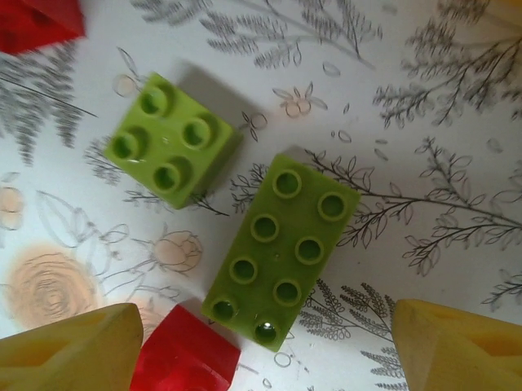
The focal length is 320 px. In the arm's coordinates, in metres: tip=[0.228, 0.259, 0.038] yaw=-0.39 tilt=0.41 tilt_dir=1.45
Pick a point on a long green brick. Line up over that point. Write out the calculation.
Long green brick: at (281, 248)
Spot straight below the gripper: (271, 299)
Error right in the picture ≈ 0.004 m
Error up in the picture ≈ 0.018 m
Picture right, in the arm's axes = (cos(yaw), sin(yaw)) = (cos(-0.39), sin(-0.39)) = (0.925, -0.380)
Picture up, in the arm's axes = (-sin(yaw), cos(yaw)) = (0.380, 0.925)
Move = error right * picture right + error up * picture up = 0.004 * (0.925, -0.380) + 0.018 * (0.380, 0.925) = (0.011, 0.015) m
Target = tip + move = (0.228, 0.259) + (0.011, 0.015) = (0.239, 0.274) m
Length of the move = sqrt(0.011^2 + 0.015^2) = 0.019 m
Lined up before the move (within 0.02 m)? 0.019 < 0.02, so yes
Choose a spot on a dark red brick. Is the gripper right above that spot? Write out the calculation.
Dark red brick: at (183, 358)
Spot straight below the gripper: (271, 299)
Error right in the picture ≈ -0.029 m
Error up in the picture ≈ -0.018 m
Picture right, in the arm's axes = (cos(yaw), sin(yaw)) = (cos(-0.39), sin(-0.39)) = (0.925, -0.380)
Picture up, in the arm's axes = (-sin(yaw), cos(yaw)) = (0.380, 0.925)
Move = error right * picture right + error up * picture up = -0.029 * (0.925, -0.380) + (-0.018) * (0.380, 0.925) = (-0.034, -0.006) m
Target = tip + move = (0.228, 0.259) + (-0.034, -0.006) = (0.194, 0.253) m
Length of the move = sqrt((-0.034)^2 + (-0.006)^2) = 0.035 m
Lined up (within 0.02 m)? 0.035 >= 0.02, so no
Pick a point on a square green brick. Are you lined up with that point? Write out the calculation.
Square green brick: at (167, 138)
Spot straight below the gripper: (271, 299)
Error right in the picture ≈ -0.031 m
Error up in the picture ≈ 0.053 m
Picture right, in the arm's axes = (cos(yaw), sin(yaw)) = (cos(-0.39), sin(-0.39)) = (0.925, -0.380)
Picture up, in the arm's axes = (-sin(yaw), cos(yaw)) = (0.380, 0.925)
Move = error right * picture right + error up * picture up = -0.031 * (0.925, -0.380) + 0.053 * (0.380, 0.925) = (-0.009, 0.061) m
Target = tip + move = (0.228, 0.259) + (-0.009, 0.061) = (0.219, 0.320) m
Length of the move = sqrt((-0.009)^2 + 0.061^2) = 0.062 m
Lined up (within 0.02 m)? 0.062 >= 0.02, so no
